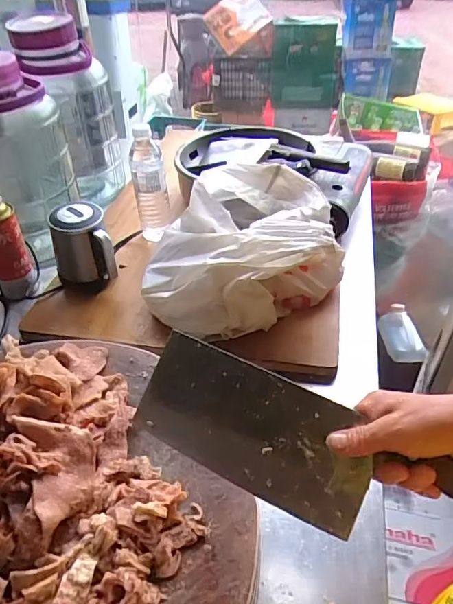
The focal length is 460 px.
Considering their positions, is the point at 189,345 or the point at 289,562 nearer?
the point at 189,345

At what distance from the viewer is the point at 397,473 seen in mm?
366

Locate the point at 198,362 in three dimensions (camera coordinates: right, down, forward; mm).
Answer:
(-26, 55, 428)

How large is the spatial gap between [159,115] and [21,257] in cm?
144.5

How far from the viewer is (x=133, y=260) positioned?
2.811ft

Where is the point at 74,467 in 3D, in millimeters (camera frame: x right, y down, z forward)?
(-142, 154, 433)

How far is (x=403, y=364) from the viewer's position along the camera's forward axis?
4.809 feet

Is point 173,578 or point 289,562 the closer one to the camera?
point 173,578

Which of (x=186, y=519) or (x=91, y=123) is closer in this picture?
(x=186, y=519)

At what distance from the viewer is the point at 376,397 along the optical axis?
0.39 m

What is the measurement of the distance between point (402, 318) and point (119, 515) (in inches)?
53.78

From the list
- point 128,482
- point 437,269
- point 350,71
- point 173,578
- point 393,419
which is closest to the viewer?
point 393,419

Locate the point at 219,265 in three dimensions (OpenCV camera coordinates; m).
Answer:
(-0.010, -0.051, 0.649)

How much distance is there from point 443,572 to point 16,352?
1181 millimetres

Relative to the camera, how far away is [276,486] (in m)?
0.40

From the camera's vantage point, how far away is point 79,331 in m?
0.71

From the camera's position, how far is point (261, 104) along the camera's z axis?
2415mm

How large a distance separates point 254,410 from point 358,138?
1.41m

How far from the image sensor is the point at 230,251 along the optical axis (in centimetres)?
65.5

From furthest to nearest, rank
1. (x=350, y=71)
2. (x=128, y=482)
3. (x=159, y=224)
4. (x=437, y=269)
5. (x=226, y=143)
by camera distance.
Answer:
(x=350, y=71) > (x=437, y=269) > (x=226, y=143) > (x=159, y=224) > (x=128, y=482)

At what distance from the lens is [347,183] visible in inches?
36.10

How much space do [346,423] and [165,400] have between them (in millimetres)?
163

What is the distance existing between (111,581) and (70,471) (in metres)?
0.10
